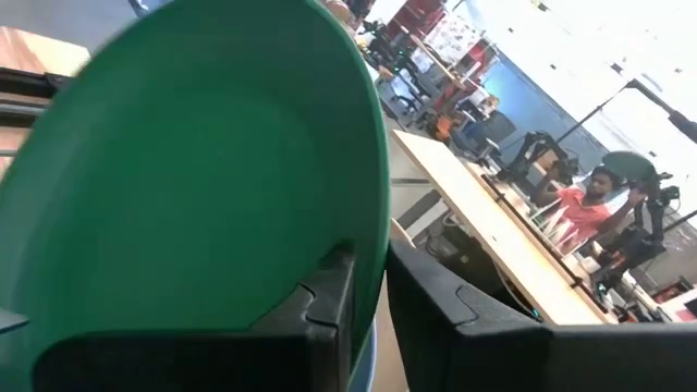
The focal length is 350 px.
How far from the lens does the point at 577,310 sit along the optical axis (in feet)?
5.39

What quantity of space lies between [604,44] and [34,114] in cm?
384.6

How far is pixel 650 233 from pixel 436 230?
1.56 meters

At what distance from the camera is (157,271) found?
0.17 meters

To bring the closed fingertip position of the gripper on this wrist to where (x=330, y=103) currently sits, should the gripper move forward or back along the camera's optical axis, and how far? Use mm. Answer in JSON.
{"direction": "forward", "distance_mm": 34}

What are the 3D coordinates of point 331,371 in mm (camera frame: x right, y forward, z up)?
(-3, 60, -30)

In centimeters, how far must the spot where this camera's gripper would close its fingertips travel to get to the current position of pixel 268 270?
6.1

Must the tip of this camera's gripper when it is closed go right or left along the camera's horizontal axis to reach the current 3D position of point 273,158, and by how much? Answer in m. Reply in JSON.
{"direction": "left", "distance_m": 0.043}

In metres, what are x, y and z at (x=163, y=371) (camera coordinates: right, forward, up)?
(-0.019, 0.036, -0.018)

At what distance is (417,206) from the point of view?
6.392 ft

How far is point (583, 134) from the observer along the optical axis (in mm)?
2506

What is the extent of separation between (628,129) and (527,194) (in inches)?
31.92

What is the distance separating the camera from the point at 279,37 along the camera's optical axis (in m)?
0.15

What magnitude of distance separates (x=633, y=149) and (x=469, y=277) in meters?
1.55

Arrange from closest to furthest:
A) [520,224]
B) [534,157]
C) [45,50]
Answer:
[45,50] → [520,224] → [534,157]

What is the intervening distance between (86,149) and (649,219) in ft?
10.12

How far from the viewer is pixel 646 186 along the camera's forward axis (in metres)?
2.36

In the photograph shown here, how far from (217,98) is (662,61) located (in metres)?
3.86

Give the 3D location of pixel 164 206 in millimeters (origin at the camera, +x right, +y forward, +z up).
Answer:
(-90, 175, -7)

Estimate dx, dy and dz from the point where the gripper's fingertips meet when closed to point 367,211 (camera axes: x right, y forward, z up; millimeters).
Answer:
(-4, 12, 12)

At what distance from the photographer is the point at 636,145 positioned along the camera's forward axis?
2.40 metres

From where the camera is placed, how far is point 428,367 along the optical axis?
7.1 cm

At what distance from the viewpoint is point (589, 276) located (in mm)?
2200

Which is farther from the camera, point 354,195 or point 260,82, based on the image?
point 260,82

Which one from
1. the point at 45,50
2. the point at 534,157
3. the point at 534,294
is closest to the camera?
the point at 45,50

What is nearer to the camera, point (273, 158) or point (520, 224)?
point (273, 158)
